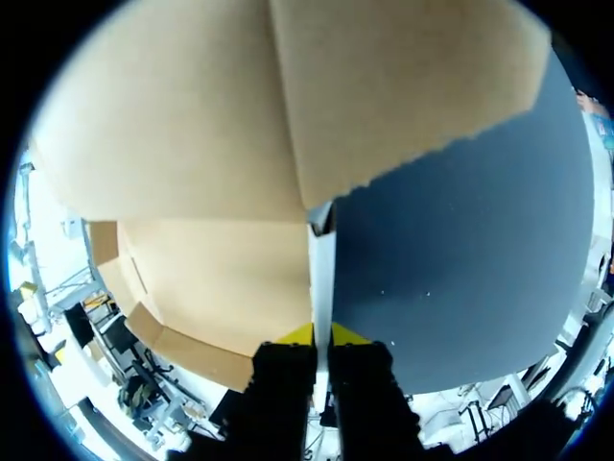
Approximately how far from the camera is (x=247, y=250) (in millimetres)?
105

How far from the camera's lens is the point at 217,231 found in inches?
4.05

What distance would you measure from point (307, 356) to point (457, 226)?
14.1 cm

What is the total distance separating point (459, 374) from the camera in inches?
6.60

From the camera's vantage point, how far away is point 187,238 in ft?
0.353

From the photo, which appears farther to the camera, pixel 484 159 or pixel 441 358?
pixel 441 358

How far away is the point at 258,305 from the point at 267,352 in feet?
0.186

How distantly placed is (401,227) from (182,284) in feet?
0.566

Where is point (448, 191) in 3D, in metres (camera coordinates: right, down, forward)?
(0.097, -0.042, 0.126)

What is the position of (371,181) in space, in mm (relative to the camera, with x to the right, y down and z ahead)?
(36, -46, 132)

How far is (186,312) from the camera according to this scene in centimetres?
14.2

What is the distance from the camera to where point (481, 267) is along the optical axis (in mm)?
135

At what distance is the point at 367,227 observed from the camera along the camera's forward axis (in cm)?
14.5

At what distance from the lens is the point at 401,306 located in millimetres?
156

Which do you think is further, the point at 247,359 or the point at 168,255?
the point at 247,359

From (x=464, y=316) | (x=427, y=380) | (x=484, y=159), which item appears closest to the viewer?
(x=484, y=159)

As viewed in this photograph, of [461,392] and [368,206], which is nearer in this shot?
[368,206]

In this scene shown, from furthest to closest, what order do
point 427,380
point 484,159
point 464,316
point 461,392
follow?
point 461,392 > point 427,380 > point 464,316 > point 484,159

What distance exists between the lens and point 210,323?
14.2 cm

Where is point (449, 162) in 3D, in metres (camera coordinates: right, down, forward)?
(0.098, -0.064, 0.120)

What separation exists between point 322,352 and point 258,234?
67 mm

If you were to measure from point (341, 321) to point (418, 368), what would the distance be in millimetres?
112

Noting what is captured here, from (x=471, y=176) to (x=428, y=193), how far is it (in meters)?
0.044
